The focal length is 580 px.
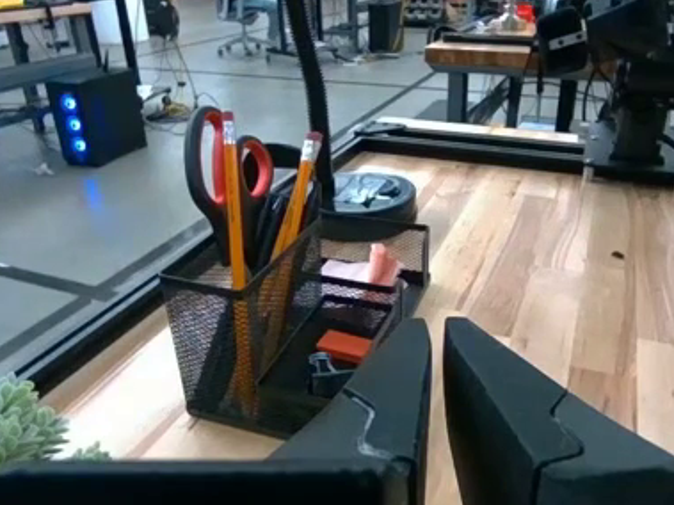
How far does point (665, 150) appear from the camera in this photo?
0.69m

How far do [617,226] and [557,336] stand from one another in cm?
21.8

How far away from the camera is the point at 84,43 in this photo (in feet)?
12.67

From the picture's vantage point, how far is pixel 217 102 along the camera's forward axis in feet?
15.34

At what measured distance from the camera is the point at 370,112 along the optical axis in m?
4.12

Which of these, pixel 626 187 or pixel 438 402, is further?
pixel 626 187

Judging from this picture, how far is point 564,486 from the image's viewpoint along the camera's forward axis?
2.00 inches

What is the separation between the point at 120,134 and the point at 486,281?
11.753 ft

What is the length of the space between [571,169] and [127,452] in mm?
599

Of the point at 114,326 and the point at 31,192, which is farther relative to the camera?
the point at 31,192

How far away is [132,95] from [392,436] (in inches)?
156.15

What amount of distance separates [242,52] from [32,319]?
4395 mm

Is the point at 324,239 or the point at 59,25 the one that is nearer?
the point at 324,239

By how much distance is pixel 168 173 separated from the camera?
3.42 meters

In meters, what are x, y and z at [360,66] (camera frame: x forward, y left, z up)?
(5.552, -0.234, 1.797)

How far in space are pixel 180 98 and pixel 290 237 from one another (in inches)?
181.99

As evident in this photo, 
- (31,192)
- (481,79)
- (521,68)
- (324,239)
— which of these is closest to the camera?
(324,239)

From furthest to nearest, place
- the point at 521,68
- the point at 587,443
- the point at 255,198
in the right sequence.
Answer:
the point at 521,68
the point at 255,198
the point at 587,443

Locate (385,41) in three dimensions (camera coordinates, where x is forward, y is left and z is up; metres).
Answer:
(5.916, -0.507, 2.183)

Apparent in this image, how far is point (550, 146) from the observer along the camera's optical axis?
0.76 meters

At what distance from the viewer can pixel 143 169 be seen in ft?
11.48

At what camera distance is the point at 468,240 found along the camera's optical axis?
558mm

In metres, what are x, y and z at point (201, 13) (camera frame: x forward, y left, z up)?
(5.837, 1.327, 2.379)
